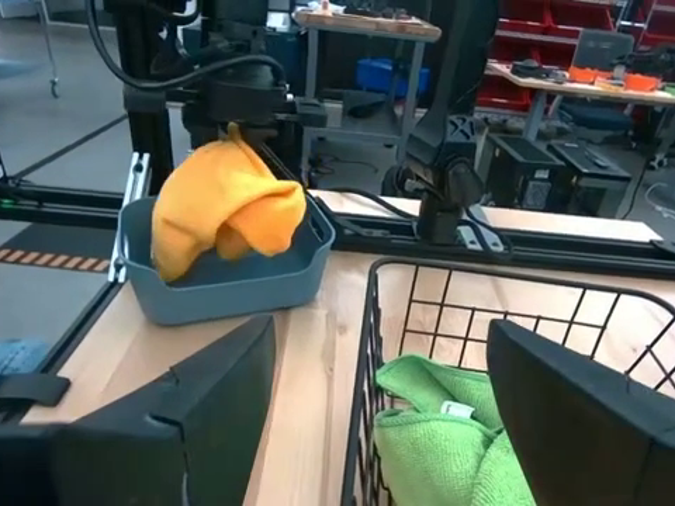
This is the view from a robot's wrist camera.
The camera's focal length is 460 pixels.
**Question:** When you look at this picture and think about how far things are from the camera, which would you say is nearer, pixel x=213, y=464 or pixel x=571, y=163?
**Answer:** pixel x=213, y=464

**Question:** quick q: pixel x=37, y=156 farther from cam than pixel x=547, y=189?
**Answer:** Yes.

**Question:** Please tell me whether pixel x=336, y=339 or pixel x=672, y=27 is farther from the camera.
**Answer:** pixel x=672, y=27

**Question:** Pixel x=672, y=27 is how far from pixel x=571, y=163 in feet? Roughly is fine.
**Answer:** 8

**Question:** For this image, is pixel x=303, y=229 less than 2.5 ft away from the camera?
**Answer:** Yes.

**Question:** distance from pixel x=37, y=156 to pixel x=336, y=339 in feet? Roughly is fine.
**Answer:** 10

